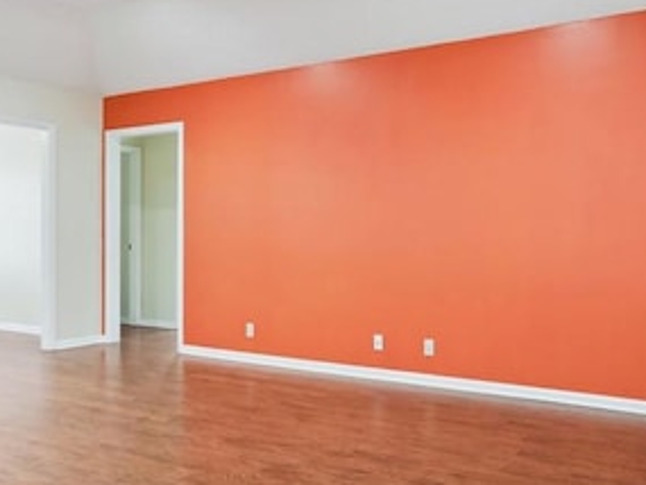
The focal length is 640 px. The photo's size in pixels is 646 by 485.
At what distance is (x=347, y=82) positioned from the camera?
5.20m

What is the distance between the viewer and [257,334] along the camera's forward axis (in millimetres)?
5753

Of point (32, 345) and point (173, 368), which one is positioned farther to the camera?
point (32, 345)

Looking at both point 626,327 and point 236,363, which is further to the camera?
point 236,363

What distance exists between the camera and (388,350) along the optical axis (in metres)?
5.09

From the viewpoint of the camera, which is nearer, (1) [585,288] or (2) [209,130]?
(1) [585,288]

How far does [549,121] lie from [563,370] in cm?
170

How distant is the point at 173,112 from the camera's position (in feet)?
20.3

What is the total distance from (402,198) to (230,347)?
2.19 m

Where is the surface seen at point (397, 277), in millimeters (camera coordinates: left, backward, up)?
(-585, -5023, -265)

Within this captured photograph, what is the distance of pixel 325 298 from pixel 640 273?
7.83 feet

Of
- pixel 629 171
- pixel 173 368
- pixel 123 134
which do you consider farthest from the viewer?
pixel 123 134

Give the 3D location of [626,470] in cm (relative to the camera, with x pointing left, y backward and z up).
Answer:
(-150, -322, -112)

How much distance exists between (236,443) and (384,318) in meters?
1.83

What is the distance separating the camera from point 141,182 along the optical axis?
25.9ft

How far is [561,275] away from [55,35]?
4679 mm

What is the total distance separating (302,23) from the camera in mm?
4886

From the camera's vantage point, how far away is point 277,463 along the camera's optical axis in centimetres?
332

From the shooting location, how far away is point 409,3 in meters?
4.44

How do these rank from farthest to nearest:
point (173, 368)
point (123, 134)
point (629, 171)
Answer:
point (123, 134)
point (173, 368)
point (629, 171)

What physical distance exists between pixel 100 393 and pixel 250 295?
5.13 ft

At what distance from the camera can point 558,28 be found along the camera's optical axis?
169 inches

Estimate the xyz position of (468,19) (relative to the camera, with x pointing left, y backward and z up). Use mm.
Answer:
(-1024, -4453, 1583)
